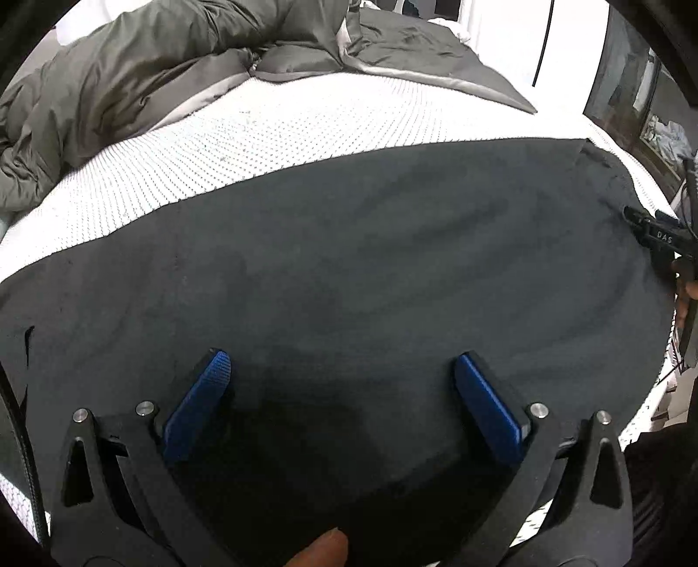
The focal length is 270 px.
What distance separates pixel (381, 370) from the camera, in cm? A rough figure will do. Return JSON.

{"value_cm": 12}

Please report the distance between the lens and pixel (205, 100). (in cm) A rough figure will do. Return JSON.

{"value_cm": 35}

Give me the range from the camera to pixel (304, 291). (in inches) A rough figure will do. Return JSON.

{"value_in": 5}

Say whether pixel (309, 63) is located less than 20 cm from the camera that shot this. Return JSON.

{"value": false}

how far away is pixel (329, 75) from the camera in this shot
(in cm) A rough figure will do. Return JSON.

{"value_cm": 42}

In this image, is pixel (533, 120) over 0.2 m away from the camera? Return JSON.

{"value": true}

